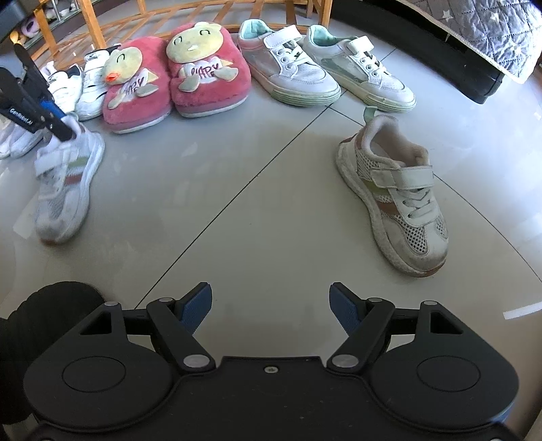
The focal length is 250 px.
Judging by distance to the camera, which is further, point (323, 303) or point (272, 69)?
point (272, 69)

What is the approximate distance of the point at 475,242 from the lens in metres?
0.224

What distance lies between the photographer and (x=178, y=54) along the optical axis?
233 millimetres

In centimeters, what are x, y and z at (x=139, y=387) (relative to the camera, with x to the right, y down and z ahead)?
(-2.9, 3.5, 4.2)

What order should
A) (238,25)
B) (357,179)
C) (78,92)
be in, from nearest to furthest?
1. (357,179)
2. (78,92)
3. (238,25)

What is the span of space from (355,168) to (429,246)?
0.096 meters

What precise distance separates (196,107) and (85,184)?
0.507 ft

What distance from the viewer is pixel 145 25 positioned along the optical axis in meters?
0.403

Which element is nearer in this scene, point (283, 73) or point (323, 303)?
point (323, 303)

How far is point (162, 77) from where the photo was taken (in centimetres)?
25.5

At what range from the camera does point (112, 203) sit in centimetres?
23.5

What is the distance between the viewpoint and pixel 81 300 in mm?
165

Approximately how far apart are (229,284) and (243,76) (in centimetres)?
23.4

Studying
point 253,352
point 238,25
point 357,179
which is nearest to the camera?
point 253,352

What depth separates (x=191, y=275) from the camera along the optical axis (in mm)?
208

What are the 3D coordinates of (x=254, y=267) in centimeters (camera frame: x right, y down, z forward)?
(-1.4, 3.3, 21.2)

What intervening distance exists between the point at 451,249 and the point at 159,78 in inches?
15.31

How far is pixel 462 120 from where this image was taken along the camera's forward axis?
31.2 centimetres

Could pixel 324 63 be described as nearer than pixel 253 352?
No

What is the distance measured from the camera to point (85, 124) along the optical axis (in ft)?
0.938

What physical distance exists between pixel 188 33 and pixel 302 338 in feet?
1.130

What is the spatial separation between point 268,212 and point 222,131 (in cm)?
11.7

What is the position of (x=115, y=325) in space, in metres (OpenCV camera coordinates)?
(-0.048, 0.030, 0.064)
